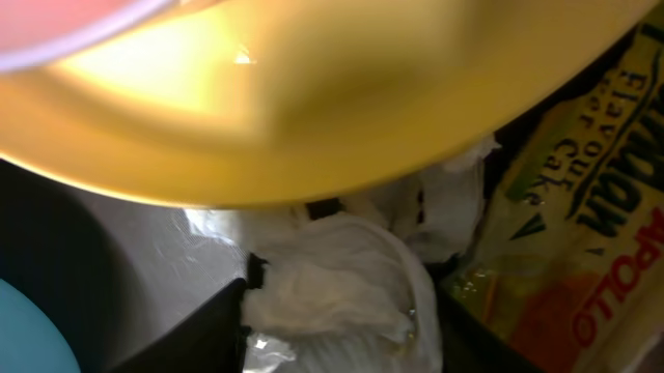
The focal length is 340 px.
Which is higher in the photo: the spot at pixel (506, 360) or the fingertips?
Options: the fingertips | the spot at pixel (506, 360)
the fingertips
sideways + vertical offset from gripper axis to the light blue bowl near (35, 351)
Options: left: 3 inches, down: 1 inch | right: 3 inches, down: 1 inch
left: 3 inches, down: 1 inch
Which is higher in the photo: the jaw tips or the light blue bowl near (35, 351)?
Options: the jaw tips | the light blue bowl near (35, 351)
the jaw tips
